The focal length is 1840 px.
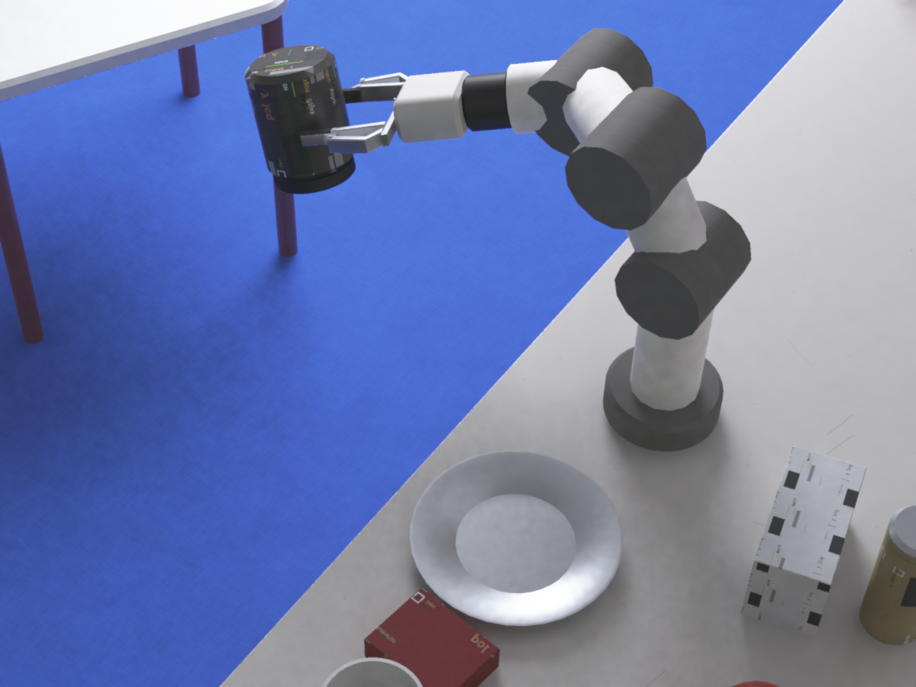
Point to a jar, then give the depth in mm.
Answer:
(297,107), 1680 mm

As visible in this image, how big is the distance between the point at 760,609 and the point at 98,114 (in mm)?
1631

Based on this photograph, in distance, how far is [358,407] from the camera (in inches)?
97.07

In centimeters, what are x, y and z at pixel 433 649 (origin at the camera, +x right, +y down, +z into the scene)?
(-2.0, 24.8, 149.1)

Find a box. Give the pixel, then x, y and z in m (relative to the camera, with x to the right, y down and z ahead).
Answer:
(433,644), at (-0.019, 0.244, 1.494)

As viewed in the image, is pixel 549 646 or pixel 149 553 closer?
pixel 549 646

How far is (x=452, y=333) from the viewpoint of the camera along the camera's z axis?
100.57 inches

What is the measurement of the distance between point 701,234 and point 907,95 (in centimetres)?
57.6

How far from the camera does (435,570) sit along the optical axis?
1.56 m

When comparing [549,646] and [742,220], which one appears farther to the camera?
[742,220]

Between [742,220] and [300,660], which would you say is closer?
[300,660]

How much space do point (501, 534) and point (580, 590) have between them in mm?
90

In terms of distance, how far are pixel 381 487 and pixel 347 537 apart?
8.9cm

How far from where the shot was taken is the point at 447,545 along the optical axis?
1.58 meters

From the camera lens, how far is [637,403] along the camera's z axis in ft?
5.43

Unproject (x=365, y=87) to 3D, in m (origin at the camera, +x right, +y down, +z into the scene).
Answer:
(-0.088, -0.244, 1.754)

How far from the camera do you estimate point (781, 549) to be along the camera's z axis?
1.50 m

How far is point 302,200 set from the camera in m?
2.72

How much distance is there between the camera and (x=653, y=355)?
1.60 m
